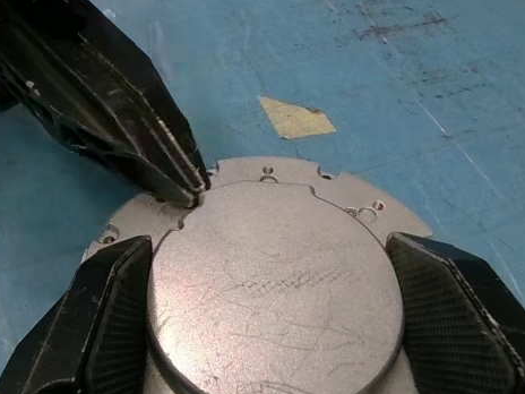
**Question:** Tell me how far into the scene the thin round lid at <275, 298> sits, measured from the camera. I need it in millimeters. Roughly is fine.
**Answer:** ~92 mm.

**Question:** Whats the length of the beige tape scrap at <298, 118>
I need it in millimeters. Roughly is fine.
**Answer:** ~30 mm.

